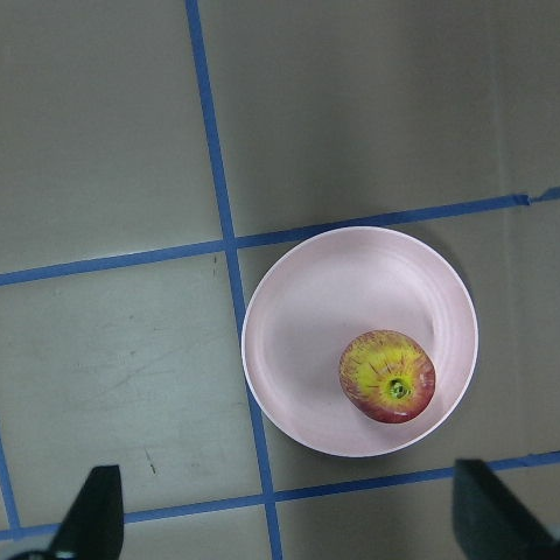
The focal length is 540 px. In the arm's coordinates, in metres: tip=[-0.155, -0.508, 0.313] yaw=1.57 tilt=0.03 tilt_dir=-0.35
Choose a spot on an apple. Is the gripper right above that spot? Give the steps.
Apple: pixel (386, 372)
Going straight down, the gripper lands at: (260, 302)
Offset right in the image: about 0.095 m
Offset up in the image: about -0.046 m
Image right, in the arm's axes = (cos(yaw), sin(yaw)) = (cos(1.57), sin(1.57)) = (0.001, 1.000)
Image up, in the arm's axes = (-sin(yaw), cos(yaw)) = (-1.000, 0.001)
Move = offset right * image right + offset up * image up = 0.095 * (0.001, 1.000) + (-0.046) * (-1.000, 0.001) = (0.046, 0.095) m
Target = tip + move = (-0.155, -0.508) + (0.046, 0.095) = (-0.109, -0.413) m
Length of the move = sqrt(0.046^2 + 0.095^2) = 0.106 m
Lined up (within 0.02 m)? 0.106 >= 0.02, so no
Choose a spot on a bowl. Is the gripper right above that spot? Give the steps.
Bowl: pixel (348, 282)
Going straight down, the gripper lands at: (260, 302)
Offset right in the image: about 0.077 m
Offset up in the image: about 0.014 m
Image right, in the arm's axes = (cos(yaw), sin(yaw)) = (cos(1.57), sin(1.57)) = (0.001, 1.000)
Image up, in the arm's axes = (-sin(yaw), cos(yaw)) = (-1.000, 0.001)
Move = offset right * image right + offset up * image up = 0.077 * (0.001, 1.000) + 0.014 * (-1.000, 0.001) = (-0.014, 0.077) m
Target = tip + move = (-0.155, -0.508) + (-0.014, 0.077) = (-0.169, -0.431) m
Length of the move = sqrt((-0.014)^2 + 0.077^2) = 0.078 m
Lined up (within 0.02 m)? 0.078 >= 0.02, so no
